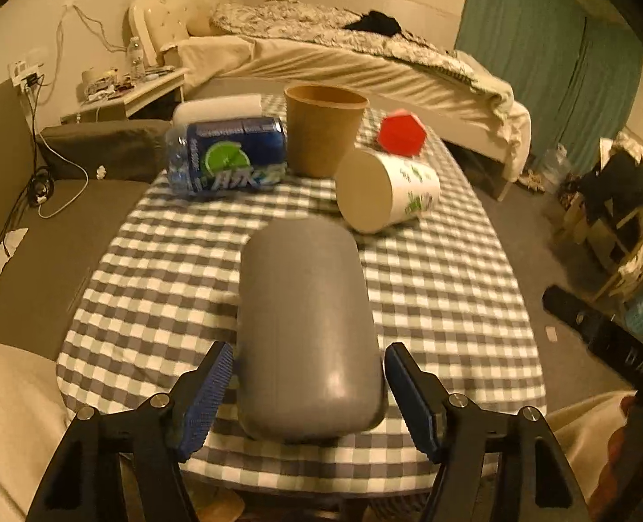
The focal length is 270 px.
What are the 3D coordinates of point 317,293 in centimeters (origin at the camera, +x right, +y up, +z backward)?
(-0.2, -1.3, -10.7)

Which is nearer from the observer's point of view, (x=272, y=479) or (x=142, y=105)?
(x=272, y=479)

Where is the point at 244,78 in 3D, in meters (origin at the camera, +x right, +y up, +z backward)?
(-0.339, 0.843, -1.016)

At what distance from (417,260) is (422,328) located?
0.217 feet

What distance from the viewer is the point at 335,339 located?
0.10m

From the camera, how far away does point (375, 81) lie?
1.02 meters

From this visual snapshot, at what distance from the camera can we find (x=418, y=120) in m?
0.32

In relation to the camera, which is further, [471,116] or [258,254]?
[471,116]

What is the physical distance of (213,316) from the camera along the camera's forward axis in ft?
0.55

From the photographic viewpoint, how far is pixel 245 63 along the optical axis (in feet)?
3.24

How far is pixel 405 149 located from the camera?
13.16 inches

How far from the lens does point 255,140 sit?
21.7 cm

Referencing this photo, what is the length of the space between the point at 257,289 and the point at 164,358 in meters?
0.09

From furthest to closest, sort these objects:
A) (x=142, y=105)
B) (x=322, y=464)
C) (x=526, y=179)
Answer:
(x=526, y=179) → (x=142, y=105) → (x=322, y=464)

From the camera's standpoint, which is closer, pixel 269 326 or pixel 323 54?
pixel 269 326

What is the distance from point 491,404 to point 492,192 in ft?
5.50

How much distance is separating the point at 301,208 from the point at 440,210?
0.16 metres

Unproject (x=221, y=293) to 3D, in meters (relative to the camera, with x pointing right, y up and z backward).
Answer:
(-0.069, -0.022, -0.179)

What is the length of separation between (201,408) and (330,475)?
9.2 centimetres

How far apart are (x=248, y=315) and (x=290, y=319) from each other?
2.2cm

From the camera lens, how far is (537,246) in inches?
47.40

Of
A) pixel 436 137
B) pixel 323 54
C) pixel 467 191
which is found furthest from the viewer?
pixel 323 54

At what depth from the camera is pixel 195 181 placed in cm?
21.6
